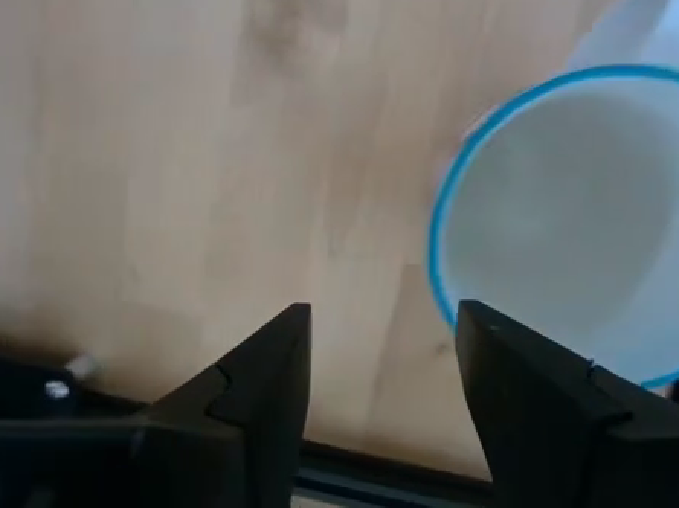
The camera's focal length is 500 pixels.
Q1. Compute the distance along the gripper's forward axis from the finger tips to the handle located at <670, 26>. Tell me briefly.
A1. 0.033 metres forward.

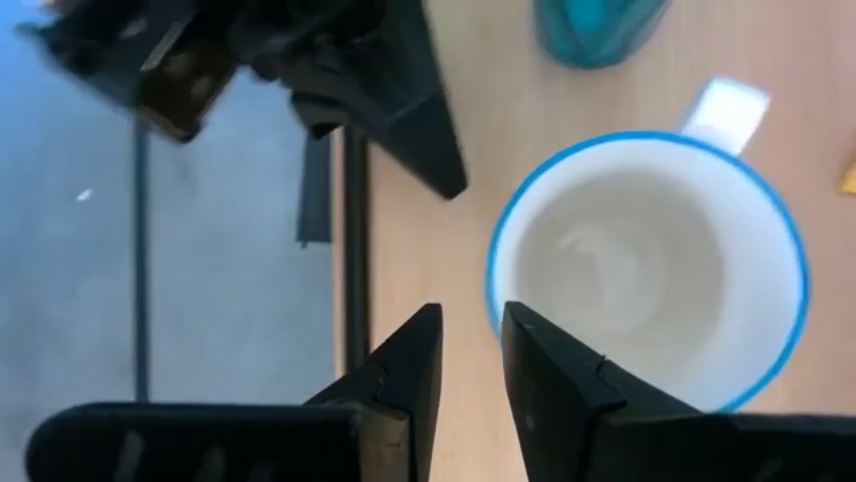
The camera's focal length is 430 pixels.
Q2. Compute the distance along the gripper's forward axis from the finger tips to the teal tumbler. Tell me briefly.
A2. 0.152 metres forward.

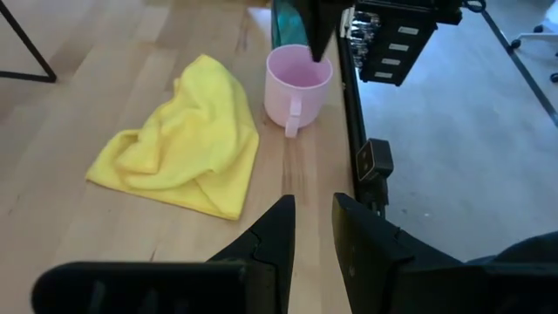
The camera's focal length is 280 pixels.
Q3. Compute the distance along the gripper's forward axis from the finger tips to the pink mug. Tell me briefly.
A3. 0.334 metres forward.

